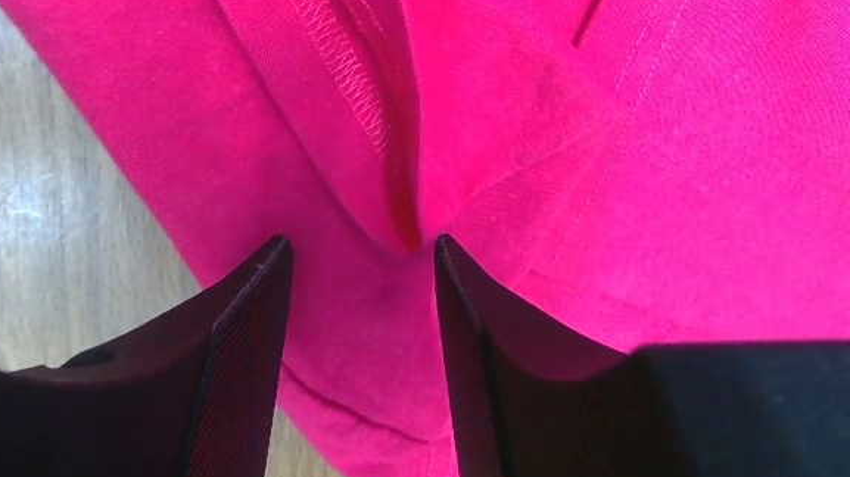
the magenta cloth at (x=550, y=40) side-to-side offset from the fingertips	5 centimeters to the right
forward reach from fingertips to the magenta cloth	4 centimeters
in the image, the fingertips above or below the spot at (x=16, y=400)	above
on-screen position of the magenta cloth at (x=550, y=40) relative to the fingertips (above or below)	above
